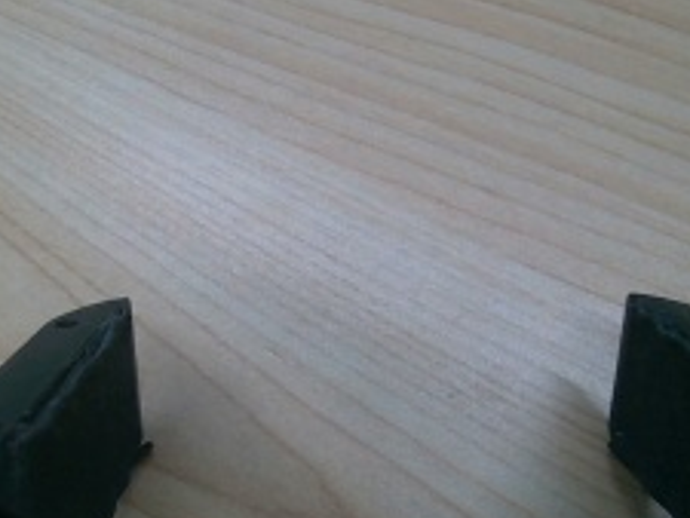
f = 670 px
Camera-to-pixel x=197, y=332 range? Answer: 11.2 cm
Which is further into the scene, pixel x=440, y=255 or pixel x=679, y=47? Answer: Pixel x=679, y=47
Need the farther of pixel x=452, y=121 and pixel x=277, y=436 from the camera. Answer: Pixel x=452, y=121
